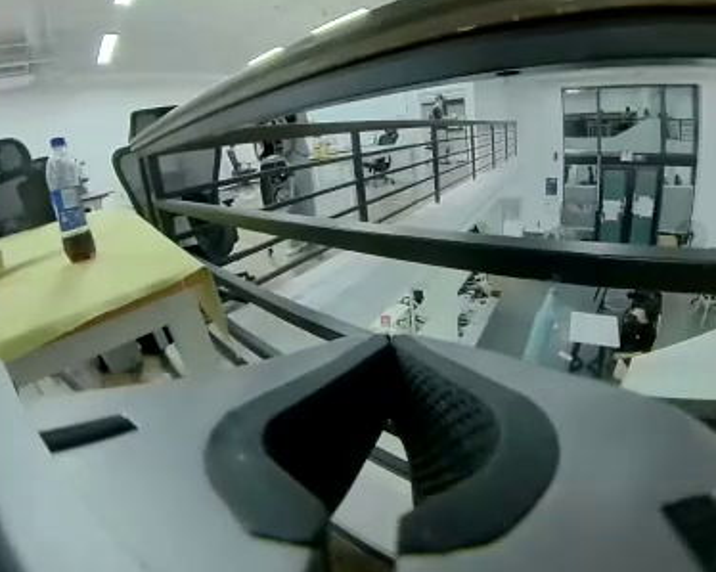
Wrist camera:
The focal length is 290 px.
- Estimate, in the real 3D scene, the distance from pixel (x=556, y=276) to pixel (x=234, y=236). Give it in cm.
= 161.2
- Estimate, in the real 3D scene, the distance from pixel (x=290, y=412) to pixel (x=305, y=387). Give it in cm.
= 0.9
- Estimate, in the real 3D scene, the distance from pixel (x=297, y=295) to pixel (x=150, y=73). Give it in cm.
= 556.0
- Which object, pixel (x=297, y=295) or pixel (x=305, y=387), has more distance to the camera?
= pixel (x=297, y=295)
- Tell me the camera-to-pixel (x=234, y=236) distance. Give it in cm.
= 155.8
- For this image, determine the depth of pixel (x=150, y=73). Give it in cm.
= 378.9
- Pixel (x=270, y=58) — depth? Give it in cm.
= 29.7
